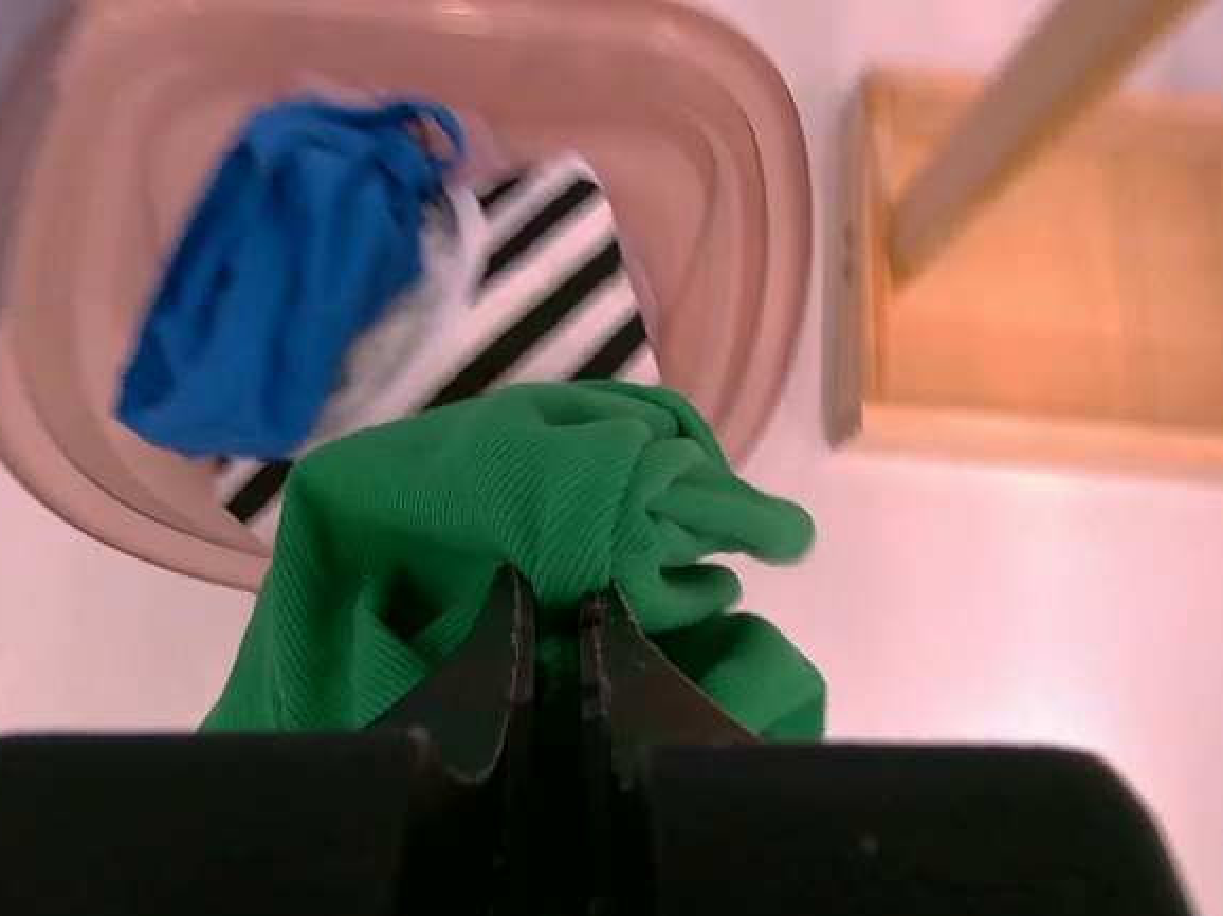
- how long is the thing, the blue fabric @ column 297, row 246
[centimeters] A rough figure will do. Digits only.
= 19
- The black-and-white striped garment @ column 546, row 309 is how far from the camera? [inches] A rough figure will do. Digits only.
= 16
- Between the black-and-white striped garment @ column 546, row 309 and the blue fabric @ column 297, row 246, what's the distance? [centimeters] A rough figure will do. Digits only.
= 12
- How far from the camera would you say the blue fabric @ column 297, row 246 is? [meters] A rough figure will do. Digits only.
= 0.37
